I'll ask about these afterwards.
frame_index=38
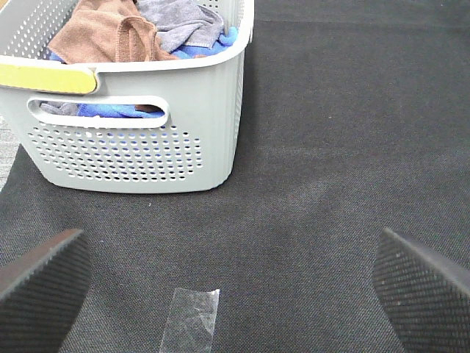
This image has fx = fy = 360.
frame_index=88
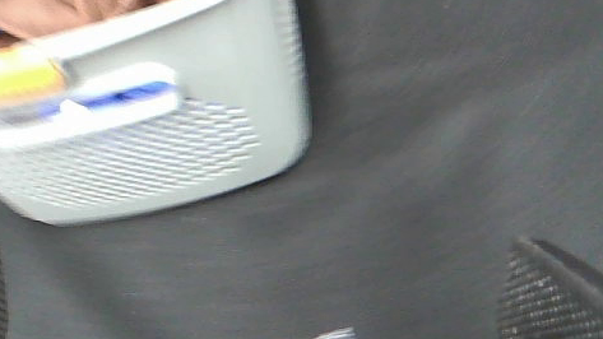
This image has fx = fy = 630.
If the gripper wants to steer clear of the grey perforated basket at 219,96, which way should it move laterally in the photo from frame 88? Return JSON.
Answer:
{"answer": "right"}
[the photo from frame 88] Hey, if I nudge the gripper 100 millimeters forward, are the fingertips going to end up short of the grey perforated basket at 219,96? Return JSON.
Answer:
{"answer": true}
